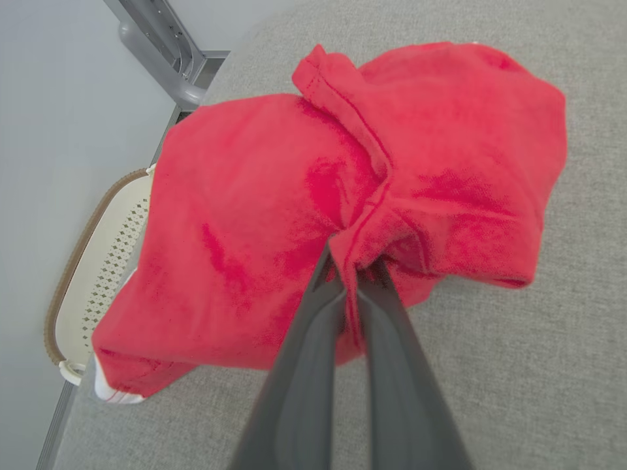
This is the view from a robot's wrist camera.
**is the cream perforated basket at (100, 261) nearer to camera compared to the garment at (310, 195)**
No.

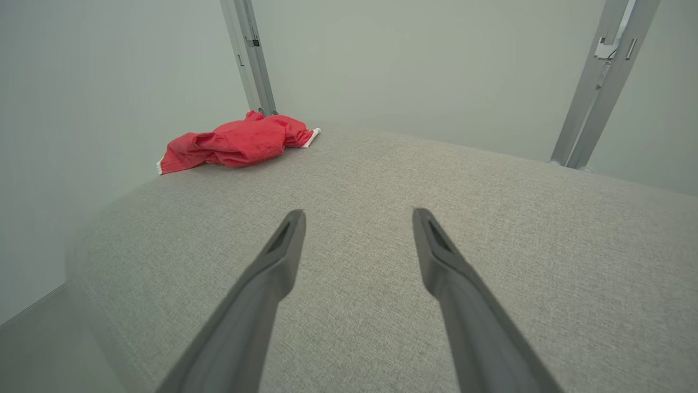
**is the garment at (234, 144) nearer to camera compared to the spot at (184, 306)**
No.

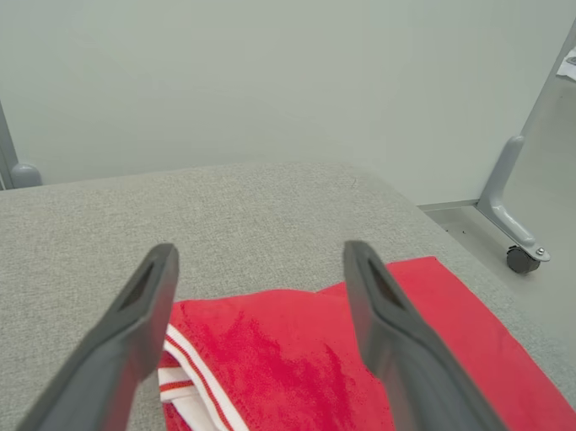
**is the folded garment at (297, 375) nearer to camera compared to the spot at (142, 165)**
Yes.

